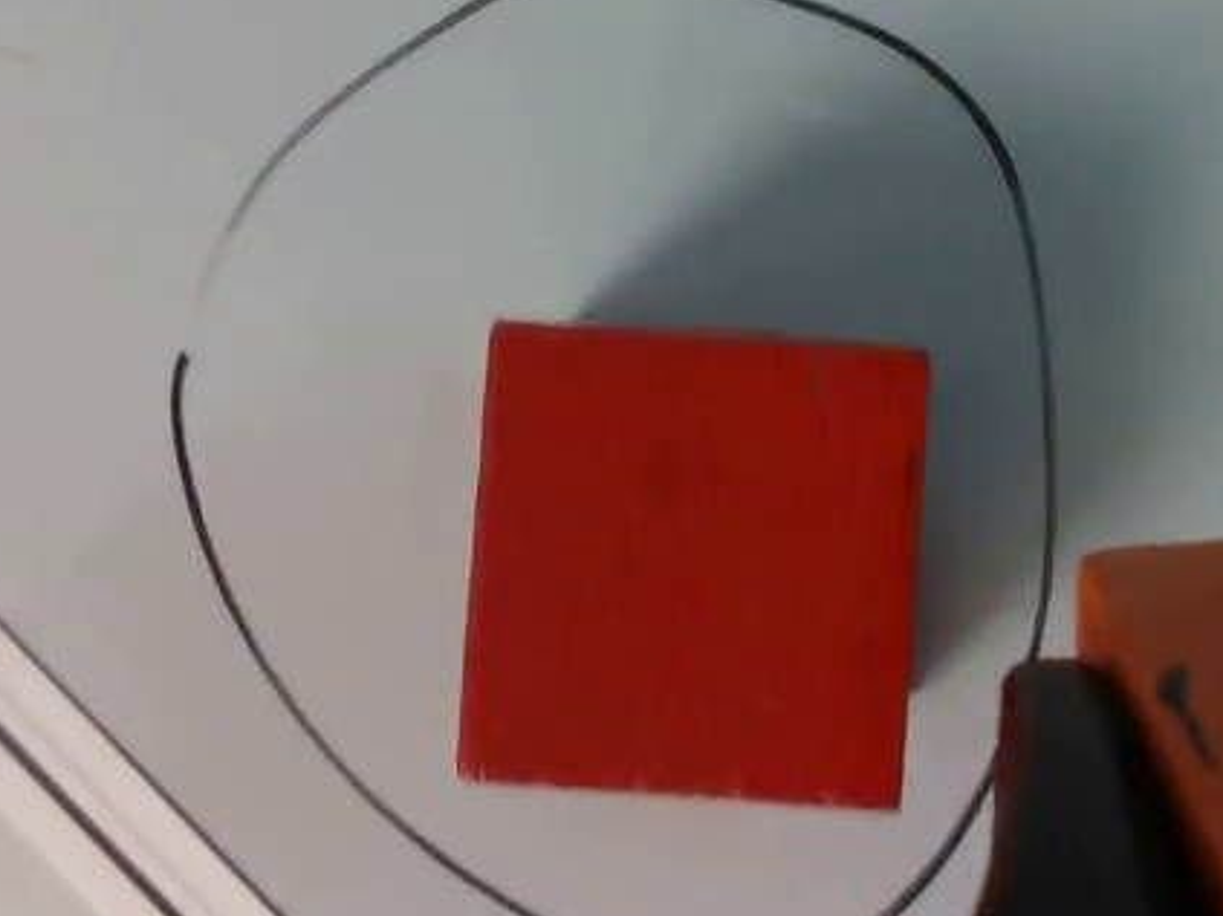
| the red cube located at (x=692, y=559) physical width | 4.9 centimetres |
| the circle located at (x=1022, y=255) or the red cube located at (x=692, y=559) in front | the red cube |
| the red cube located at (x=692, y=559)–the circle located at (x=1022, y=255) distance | 8.1 centimetres |
